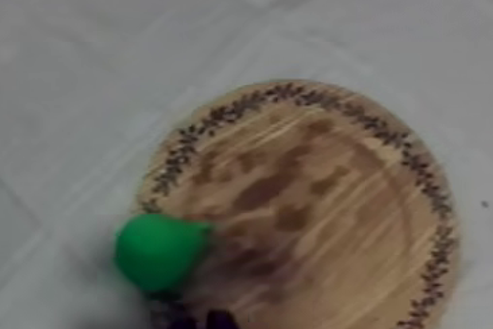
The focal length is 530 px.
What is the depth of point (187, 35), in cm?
54.8
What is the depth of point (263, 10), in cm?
55.4
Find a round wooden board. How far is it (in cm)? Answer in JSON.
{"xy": [294, 166], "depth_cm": 50.2}
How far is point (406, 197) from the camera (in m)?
0.483
